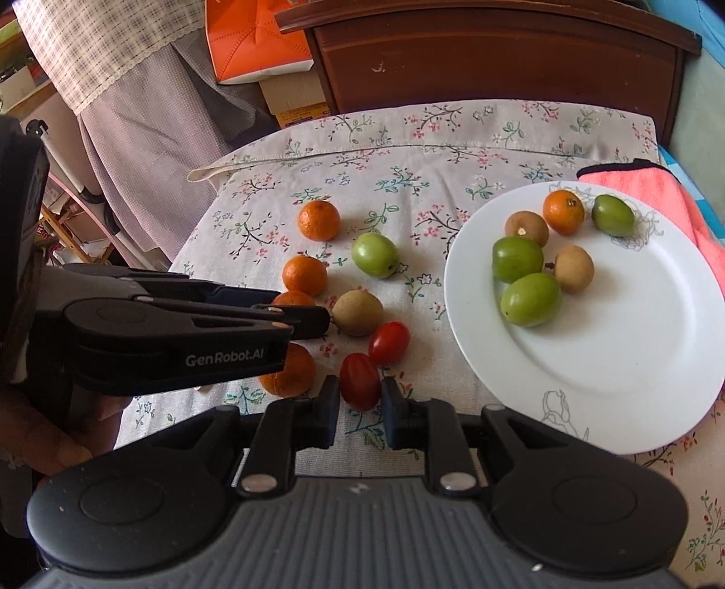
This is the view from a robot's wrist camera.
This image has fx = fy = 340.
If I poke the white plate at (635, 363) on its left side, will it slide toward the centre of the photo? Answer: No.
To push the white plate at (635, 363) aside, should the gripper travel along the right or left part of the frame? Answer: Right.
